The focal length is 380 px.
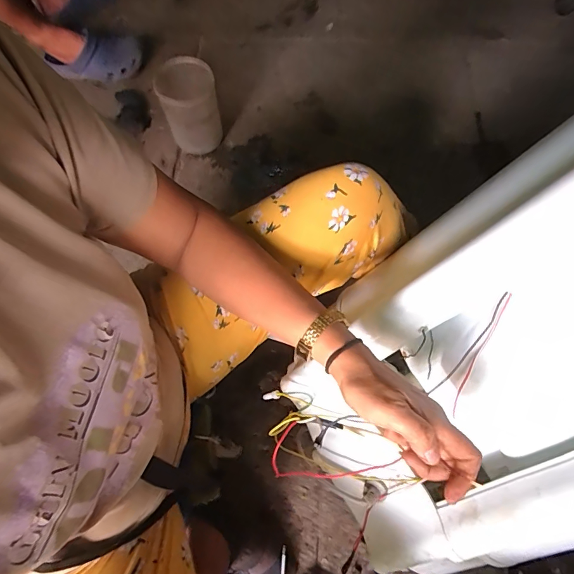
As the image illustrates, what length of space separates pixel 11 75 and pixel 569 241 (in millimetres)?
459

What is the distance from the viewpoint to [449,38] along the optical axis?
115.4 centimetres

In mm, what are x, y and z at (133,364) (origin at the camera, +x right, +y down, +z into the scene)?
(-120, 61, 298)

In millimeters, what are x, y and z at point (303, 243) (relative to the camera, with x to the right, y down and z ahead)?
(19, -48, 422)

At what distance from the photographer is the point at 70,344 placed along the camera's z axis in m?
0.253

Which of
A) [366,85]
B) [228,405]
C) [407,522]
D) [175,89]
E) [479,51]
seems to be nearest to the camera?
[407,522]

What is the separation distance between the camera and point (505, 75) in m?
1.082

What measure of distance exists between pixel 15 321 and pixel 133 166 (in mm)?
152

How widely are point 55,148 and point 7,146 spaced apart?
31mm

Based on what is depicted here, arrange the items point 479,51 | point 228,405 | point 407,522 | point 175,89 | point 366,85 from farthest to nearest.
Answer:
1. point 479,51
2. point 366,85
3. point 175,89
4. point 228,405
5. point 407,522

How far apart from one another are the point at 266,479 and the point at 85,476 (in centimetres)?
53.9

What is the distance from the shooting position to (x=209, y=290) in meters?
0.396

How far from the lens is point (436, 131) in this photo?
1015 mm

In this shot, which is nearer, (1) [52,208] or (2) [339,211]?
(1) [52,208]

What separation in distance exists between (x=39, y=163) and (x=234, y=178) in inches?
31.05

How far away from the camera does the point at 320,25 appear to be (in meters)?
1.158

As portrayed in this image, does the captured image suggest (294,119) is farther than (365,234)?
Yes

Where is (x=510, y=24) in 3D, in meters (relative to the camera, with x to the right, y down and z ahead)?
(0.678, -0.795, 1.150)

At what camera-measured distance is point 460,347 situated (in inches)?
15.75

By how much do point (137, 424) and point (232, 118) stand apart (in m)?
1.002

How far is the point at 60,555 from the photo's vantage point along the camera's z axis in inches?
13.32

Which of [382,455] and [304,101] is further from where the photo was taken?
[304,101]

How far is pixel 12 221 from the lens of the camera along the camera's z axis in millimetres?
212
